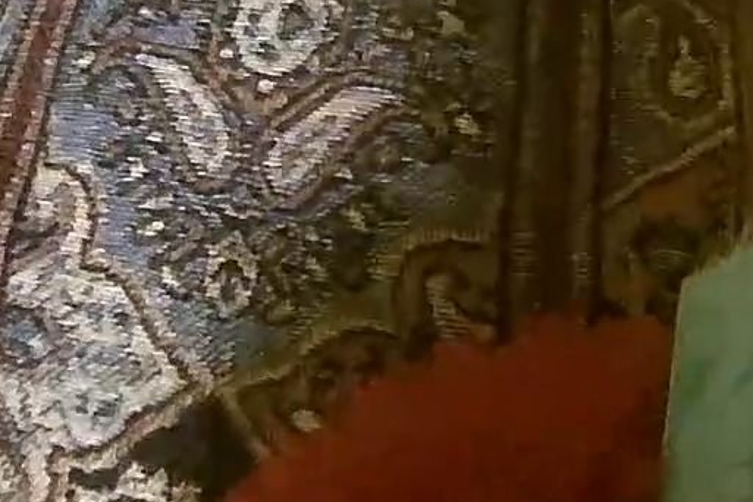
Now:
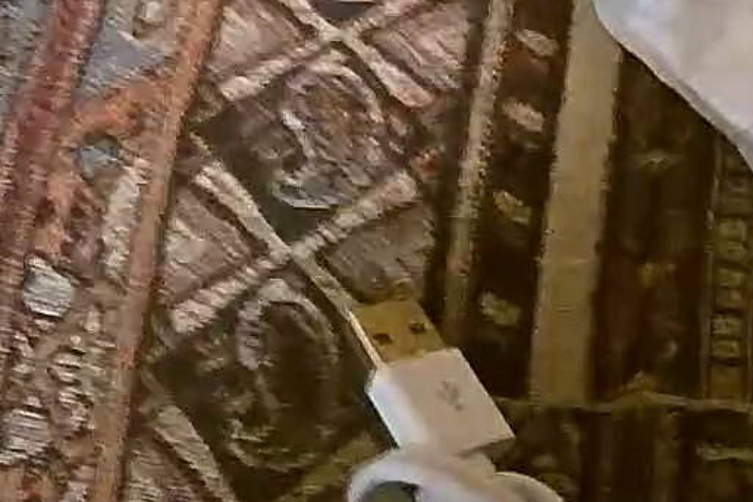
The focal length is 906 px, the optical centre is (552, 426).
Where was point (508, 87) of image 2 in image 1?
out of view
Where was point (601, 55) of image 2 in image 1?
out of view
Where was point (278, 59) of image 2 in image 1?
out of view
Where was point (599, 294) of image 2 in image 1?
out of view
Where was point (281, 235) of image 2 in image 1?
out of view
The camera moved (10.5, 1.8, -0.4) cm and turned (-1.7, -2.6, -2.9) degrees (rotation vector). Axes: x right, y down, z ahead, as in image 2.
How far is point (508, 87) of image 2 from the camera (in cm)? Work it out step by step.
Same point in image 1: out of view, so can't triangulate
Estimated depth ≈ 13.8 cm
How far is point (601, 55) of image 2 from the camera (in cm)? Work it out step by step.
Same point in image 1: out of view, so can't triangulate
Estimated depth ≈ 13.8 cm
